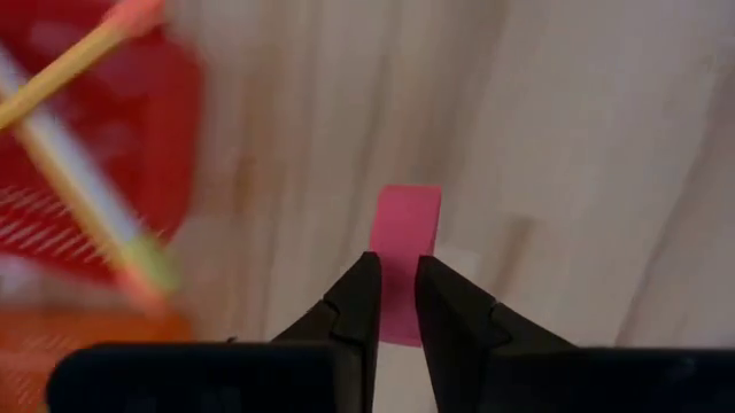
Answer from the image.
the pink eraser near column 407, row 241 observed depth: 0.109 m
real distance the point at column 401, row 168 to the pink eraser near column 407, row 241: 0.090 m
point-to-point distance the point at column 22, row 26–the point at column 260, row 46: 0.106 m
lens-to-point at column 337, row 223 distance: 0.202 m
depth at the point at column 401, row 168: 0.193 m
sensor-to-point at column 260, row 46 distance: 0.178 m
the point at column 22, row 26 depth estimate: 0.169 m
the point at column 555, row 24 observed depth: 0.173 m
